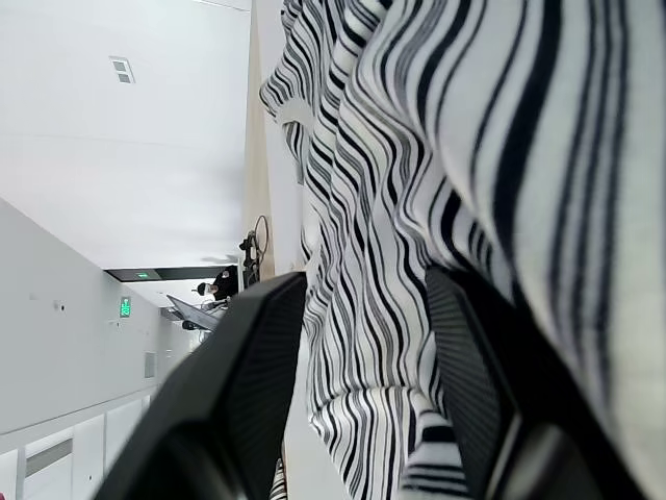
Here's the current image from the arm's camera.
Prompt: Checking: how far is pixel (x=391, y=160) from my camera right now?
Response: Around 11.8cm.

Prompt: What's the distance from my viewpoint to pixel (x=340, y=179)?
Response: 15.9cm, roughly.

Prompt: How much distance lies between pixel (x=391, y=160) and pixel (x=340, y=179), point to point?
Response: Around 4.5cm.

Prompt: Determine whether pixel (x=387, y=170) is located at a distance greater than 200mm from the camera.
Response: No

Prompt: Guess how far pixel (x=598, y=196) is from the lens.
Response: Maybe 5.7cm.

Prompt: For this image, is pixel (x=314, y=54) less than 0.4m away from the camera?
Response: Yes

